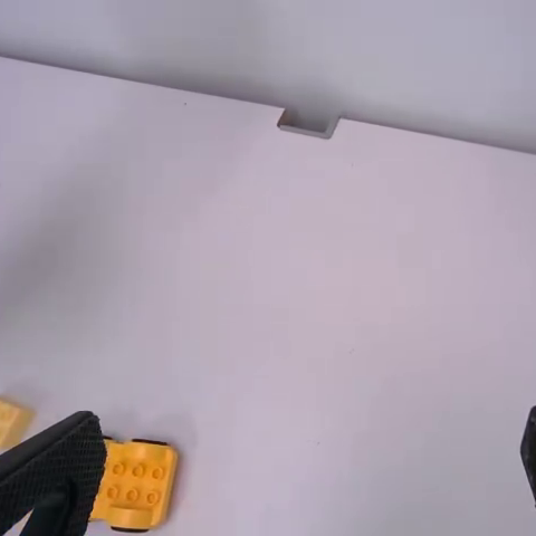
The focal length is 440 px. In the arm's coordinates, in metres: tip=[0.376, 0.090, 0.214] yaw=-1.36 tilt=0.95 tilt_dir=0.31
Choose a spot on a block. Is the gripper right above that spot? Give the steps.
Block: pixel (2, 421)
Spot straight below the gripper: (364, 482)
Offset right in the image ≈ -0.292 m
Offset up in the image ≈ 0.047 m
Image right, in the arm's axes = (cos(yaw), sin(yaw)) = (cos(-1.36), sin(-1.36)) = (0.209, -0.978)
Image up, in the arm's axes = (-sin(yaw), cos(yaw)) = (0.978, 0.209)
Move = offset right × image right + offset up × image up = -0.292 × (0.209, -0.978) + 0.047 × (0.978, 0.209) = (-0.015, 0.295) m
Target = tip + move = (0.376, 0.090) + (-0.015, 0.295) = (0.361, 0.385) m
Distance to move = √((-0.015)² + 0.295²) = 0.295 m
Lined up (within 0.02 m)? 0.295 ≥ 0.02, so no
